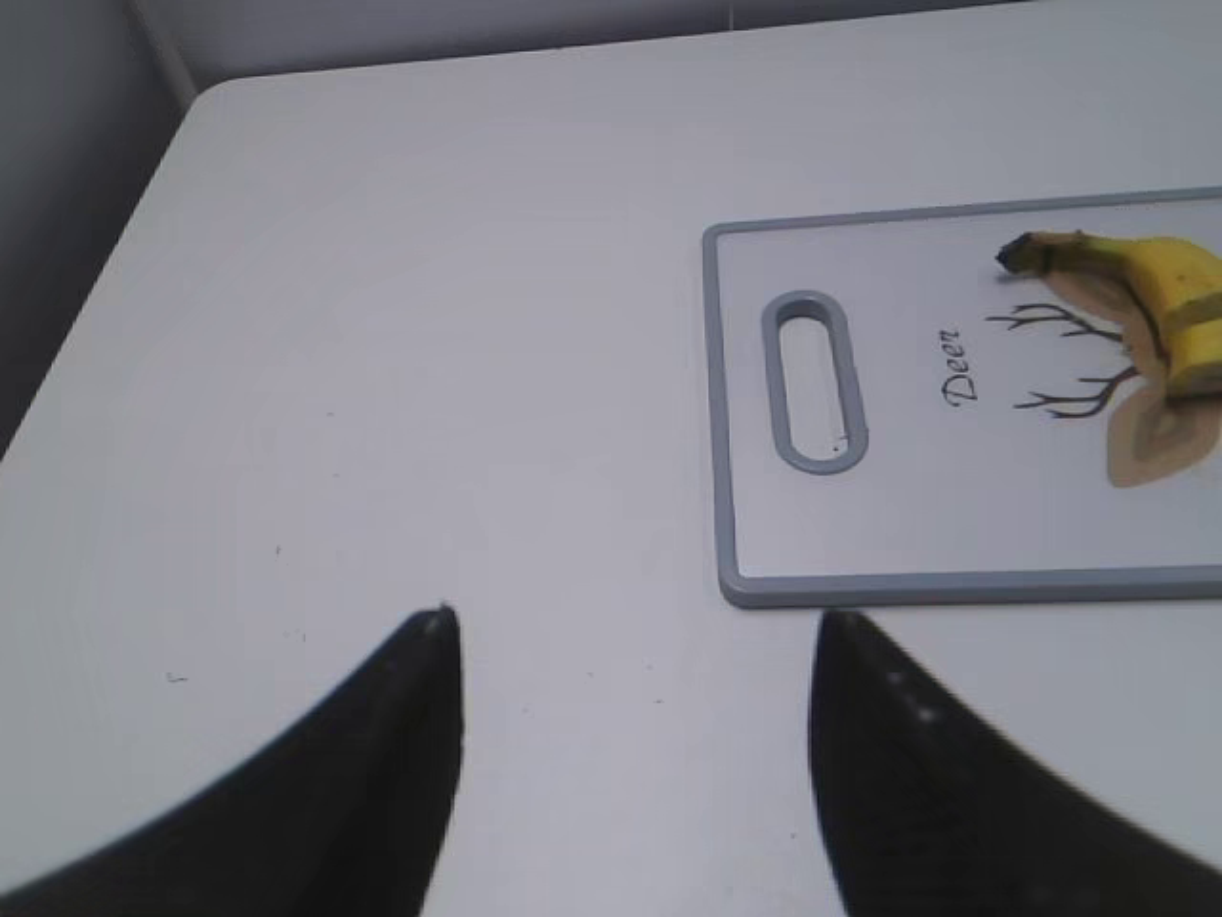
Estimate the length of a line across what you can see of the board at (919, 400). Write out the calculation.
True span: about 19.0 cm
Edges: (711, 406), (1159, 394)
Span in the image = sqrt((1159 - 711)^2 + (406 - 394)^2) = 448 px
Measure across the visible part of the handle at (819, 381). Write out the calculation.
True span: about 4.0 cm
Edges: (769, 390), (856, 375)
Span in the image = sqrt((856 - 769)^2 + (390 - 375)^2) = 88 px
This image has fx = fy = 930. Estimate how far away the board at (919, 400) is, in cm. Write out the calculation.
Distance from the camera = focal length * true span / span in the image = 930 * 19.0 / 448 = 39.4 cm
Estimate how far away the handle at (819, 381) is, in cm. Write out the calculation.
Distance from the camera = focal length * true span / span in the image = 930 * 4.0 / 88 = 42.3 cm
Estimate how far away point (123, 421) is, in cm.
47.2
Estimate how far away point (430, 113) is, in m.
0.62
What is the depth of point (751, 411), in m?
0.42
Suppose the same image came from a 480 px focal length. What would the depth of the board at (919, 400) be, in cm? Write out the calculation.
Distance from the camera = focal length * true span / span in the image = 480 * 19.0 / 448 = 20.4 cm
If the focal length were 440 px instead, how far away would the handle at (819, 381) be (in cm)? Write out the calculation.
Distance from the camera = focal length * true span / span in the image = 440 * 4.0 / 88 = 20.0 cm
